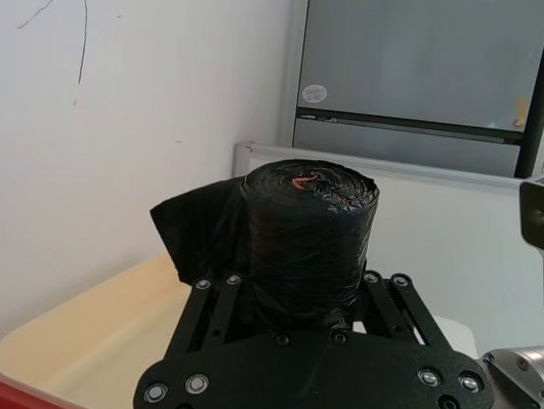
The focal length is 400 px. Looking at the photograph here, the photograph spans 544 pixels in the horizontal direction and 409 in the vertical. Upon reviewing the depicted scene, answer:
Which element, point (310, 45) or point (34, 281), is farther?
point (310, 45)

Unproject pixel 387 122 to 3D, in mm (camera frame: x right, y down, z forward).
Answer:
(334, -236, 1149)

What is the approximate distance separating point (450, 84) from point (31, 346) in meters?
1.102

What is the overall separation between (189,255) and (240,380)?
0.072 metres

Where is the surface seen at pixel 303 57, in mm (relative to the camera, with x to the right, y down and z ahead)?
(95, -431, 1189)

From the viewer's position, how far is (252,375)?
122 millimetres

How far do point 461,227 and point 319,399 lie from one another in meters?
0.782

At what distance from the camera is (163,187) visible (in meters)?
0.688

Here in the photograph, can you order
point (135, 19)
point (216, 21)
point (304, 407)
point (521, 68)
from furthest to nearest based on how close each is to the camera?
point (521, 68) > point (216, 21) > point (135, 19) > point (304, 407)

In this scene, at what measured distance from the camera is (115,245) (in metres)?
0.603

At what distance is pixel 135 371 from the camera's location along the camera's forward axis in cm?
51.0

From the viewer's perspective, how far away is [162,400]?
0.379ft

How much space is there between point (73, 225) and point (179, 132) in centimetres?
25.6

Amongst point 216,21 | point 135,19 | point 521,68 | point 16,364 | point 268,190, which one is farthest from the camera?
point 521,68

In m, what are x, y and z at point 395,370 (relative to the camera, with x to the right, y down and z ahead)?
(0.038, 0.051, 0.122)

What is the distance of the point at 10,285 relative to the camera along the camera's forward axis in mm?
443

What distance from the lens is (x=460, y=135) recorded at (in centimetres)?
109.9

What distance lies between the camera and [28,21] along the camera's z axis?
0.408 metres

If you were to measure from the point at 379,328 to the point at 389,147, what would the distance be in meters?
1.077

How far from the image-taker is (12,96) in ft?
1.339

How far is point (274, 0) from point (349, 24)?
0.261m

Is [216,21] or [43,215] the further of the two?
[216,21]

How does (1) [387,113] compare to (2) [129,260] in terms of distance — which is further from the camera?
(1) [387,113]
